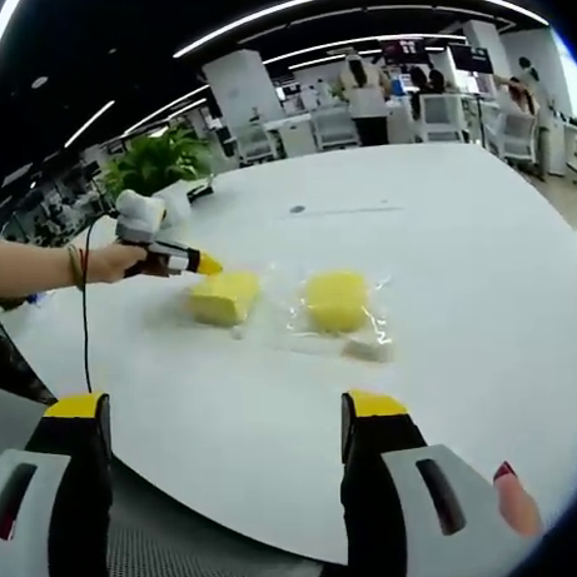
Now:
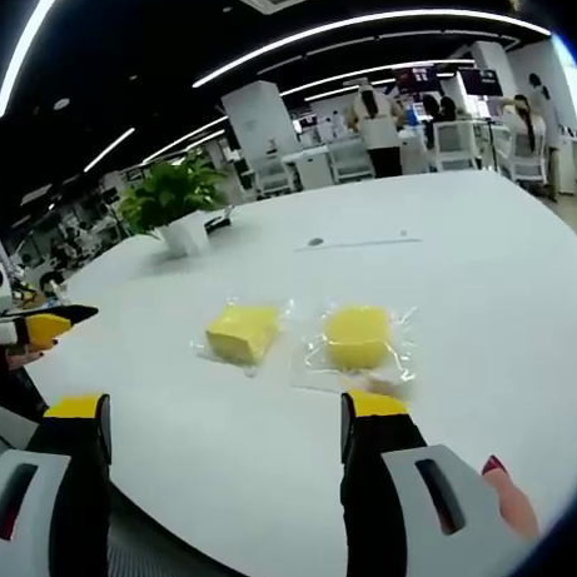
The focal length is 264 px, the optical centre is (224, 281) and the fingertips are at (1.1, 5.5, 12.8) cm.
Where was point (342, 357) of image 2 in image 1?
[321, 321]
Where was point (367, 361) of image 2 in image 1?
[345, 324]
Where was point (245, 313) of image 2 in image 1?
[229, 279]
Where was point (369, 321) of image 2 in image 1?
[348, 286]
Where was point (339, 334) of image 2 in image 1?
[319, 299]
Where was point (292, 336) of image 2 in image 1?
[273, 300]
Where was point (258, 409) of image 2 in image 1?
[243, 371]
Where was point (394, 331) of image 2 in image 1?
[372, 295]
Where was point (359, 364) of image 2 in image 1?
[338, 328]
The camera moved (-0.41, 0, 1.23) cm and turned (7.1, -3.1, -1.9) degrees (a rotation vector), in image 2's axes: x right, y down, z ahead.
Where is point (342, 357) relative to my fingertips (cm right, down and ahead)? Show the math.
Match in image 1: (321, 321)
Lens distortion: too large to triangulate
Estimated depth ≈ 26.5 cm
Right of the camera ≈ 13.1 cm
Down from the camera ≈ 8.5 cm
From the fingertips = (right, down, depth) − fingertips = (13.1, 8.5, 26.5) − (1.1, 5.5, 12.8) = (12.0, 3.0, 13.7) cm
Between the fingers? no
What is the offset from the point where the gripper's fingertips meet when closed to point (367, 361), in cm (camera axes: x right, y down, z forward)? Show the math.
Match in image 1: (345, 324)
Lens distortion: too large to triangulate
Estimated depth ≈ 24.7 cm
Right of the camera ≈ 15.4 cm
Down from the camera ≈ 8.6 cm
From the fingertips = (right, down, depth) − fingertips = (15.4, 8.6, 24.7) − (1.1, 5.5, 12.8) = (14.3, 3.1, 11.9) cm
Between the fingers? no
